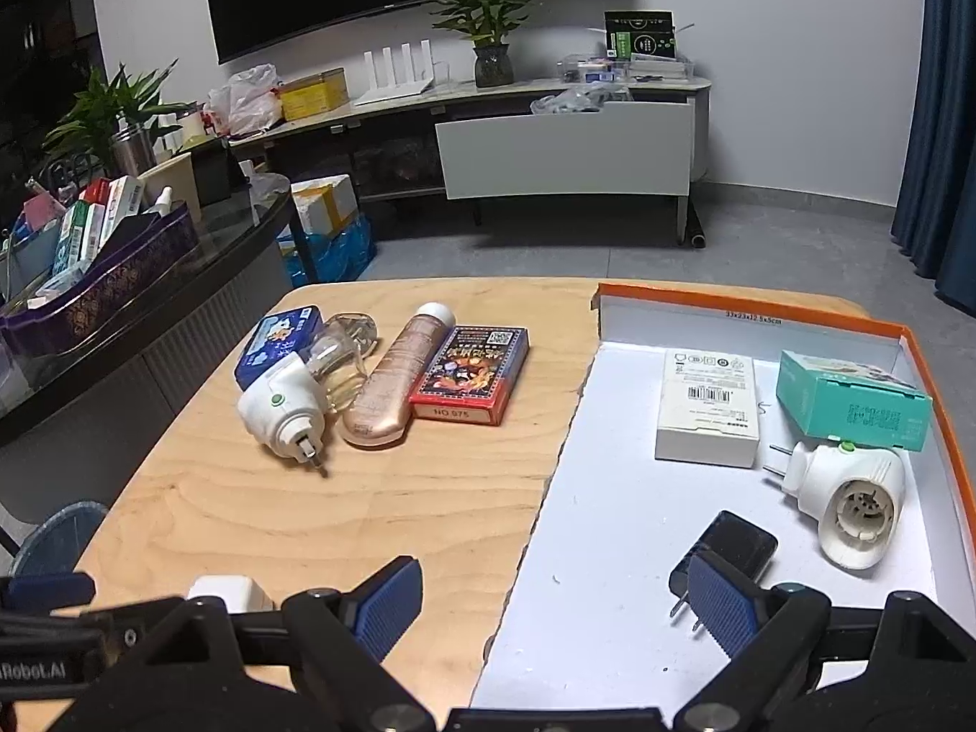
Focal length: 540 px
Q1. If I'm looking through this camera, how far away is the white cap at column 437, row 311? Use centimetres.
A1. 38.8

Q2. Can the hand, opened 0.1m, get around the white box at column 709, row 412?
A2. Yes.

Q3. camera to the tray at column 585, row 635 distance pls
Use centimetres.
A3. 23.2

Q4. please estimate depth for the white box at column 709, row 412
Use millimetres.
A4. 294

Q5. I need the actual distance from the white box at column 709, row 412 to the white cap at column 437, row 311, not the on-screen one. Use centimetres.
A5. 21.4

